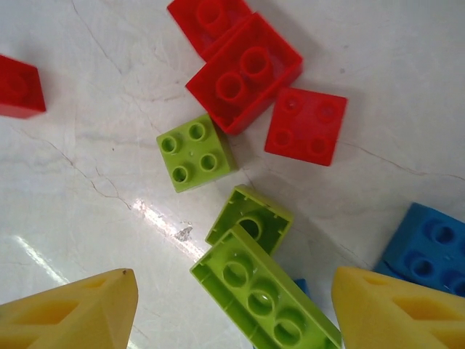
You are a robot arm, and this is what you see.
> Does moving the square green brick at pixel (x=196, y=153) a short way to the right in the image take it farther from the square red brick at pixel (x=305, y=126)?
No
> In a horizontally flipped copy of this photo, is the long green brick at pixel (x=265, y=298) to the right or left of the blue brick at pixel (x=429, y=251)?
Right
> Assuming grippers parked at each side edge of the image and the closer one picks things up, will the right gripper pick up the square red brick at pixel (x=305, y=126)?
Yes
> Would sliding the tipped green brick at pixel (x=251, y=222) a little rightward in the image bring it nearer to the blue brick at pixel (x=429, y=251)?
Yes
